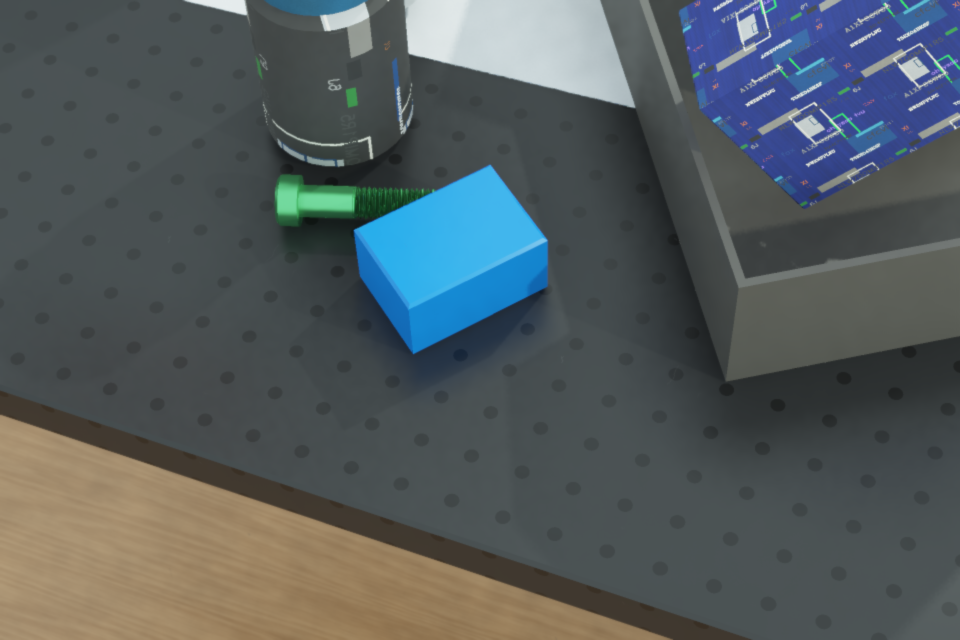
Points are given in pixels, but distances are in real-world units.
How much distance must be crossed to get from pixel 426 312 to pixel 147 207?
0.166 m

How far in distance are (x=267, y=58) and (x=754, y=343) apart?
26.2 cm

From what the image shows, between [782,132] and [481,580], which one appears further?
[481,580]

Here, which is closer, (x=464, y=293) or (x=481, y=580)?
(x=464, y=293)

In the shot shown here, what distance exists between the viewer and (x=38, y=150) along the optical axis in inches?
39.53

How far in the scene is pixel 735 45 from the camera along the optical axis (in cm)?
85.7

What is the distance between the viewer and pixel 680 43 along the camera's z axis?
3.370 feet

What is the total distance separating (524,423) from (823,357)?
0.461 feet

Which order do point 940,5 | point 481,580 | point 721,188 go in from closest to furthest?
point 940,5
point 721,188
point 481,580

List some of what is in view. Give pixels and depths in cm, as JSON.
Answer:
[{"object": "block", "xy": [452, 258], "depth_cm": 91.1}]

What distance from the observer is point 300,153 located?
3.228 ft

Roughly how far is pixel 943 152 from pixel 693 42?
177mm

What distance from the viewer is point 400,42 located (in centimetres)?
94.7

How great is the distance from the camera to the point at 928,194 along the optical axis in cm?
96.9

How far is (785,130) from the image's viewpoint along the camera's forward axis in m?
0.867

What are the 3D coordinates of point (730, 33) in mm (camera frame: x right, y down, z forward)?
(108, -123, 862)

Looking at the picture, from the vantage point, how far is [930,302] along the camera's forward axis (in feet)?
2.942

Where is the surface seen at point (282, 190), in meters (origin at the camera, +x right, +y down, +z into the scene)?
(-0.094, -0.062, 0.955)
